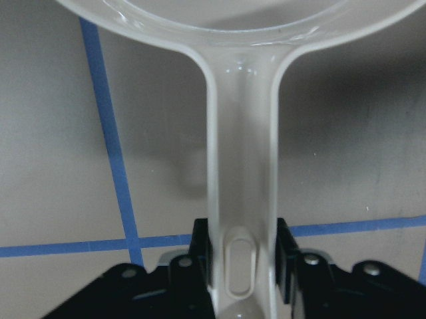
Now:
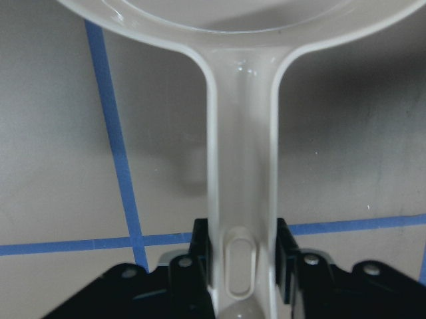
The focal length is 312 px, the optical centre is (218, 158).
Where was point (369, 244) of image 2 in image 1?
[368, 245]
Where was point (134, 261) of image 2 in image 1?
[131, 262]
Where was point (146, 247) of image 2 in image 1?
[142, 249]
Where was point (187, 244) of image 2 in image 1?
[184, 245]
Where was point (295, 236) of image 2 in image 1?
[295, 237]
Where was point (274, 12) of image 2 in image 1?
[273, 11]
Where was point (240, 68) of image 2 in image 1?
[240, 68]
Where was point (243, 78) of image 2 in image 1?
[243, 78]
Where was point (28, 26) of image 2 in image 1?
[22, 25]
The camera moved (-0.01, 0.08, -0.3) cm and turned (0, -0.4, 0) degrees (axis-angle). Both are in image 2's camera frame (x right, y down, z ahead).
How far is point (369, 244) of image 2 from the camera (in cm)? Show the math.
In image 1: (368, 245)
Lens distortion: small
With the camera's turn undone = (368, 245) rotated by (0, 0.4, 0) degrees = (371, 245)
Parallax in x = 371 - 369 = 2 px, too small to triangulate
Depth ≈ 25.1 cm
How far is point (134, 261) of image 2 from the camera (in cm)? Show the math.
In image 1: (131, 262)
Lens distortion: small
With the camera's turn undone = (131, 262) rotated by (0, 0.4, 0) degrees = (133, 262)
Parallax in x = 133 - 134 = -1 px, too small to triangulate
Depth ≈ 25.2 cm
